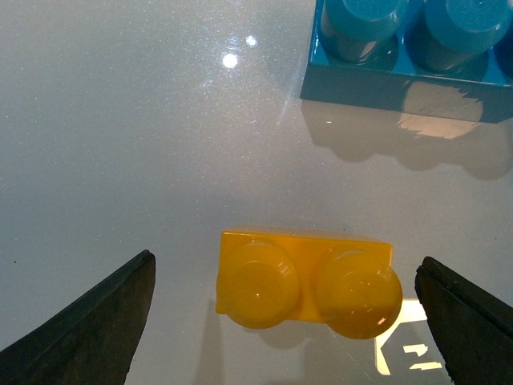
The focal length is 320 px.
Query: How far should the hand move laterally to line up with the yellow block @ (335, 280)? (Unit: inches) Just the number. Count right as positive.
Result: +0.6
